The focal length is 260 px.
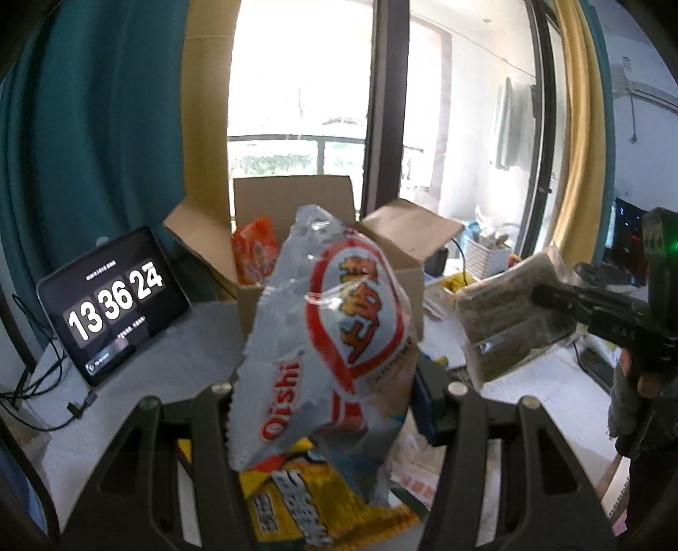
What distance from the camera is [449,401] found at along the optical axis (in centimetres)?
7.3

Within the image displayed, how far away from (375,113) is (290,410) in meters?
0.615

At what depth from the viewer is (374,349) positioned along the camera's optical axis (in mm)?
77

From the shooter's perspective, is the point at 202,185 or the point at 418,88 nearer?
the point at 202,185

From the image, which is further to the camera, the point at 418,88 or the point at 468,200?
the point at 468,200

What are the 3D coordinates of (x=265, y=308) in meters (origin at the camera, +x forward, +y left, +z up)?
(0.088, 0.025, -0.012)

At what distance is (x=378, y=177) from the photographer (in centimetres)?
55.9

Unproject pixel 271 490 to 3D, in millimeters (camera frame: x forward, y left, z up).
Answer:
(169, 59, -195)

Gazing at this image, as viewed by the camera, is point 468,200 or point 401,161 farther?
point 468,200

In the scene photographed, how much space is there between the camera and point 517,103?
1.138 metres

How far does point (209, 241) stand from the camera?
12.60 inches

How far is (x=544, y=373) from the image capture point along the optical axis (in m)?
0.321

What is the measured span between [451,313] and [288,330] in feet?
1.523

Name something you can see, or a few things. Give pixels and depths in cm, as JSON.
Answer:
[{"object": "white-and-red Oishi bag", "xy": [339, 339], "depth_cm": 7.3}]

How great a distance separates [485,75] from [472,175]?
996 mm

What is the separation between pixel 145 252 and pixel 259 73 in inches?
69.86

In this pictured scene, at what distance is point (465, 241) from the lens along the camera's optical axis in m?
0.584

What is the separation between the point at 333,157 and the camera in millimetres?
1952
